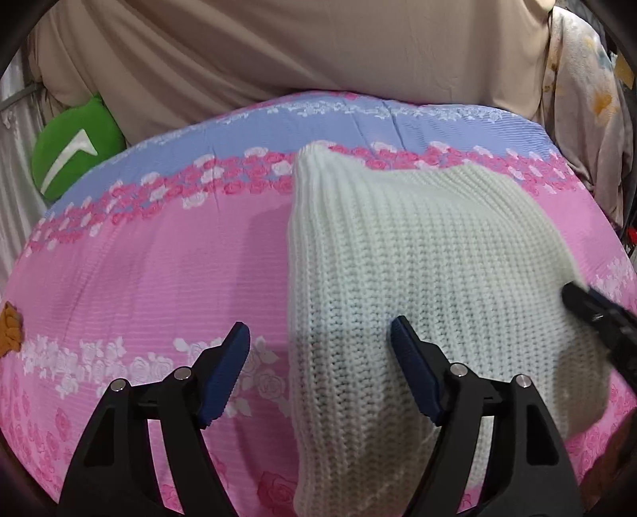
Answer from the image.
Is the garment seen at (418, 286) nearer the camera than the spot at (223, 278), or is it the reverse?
The garment seen at (418, 286) is closer.

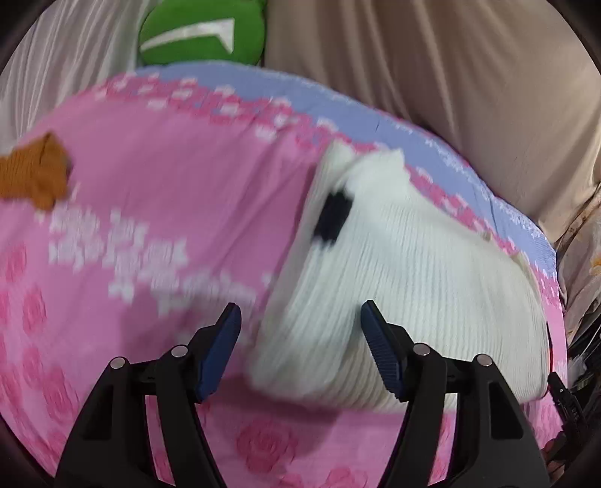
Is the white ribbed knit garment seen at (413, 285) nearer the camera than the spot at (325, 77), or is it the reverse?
The white ribbed knit garment seen at (413, 285) is closer.

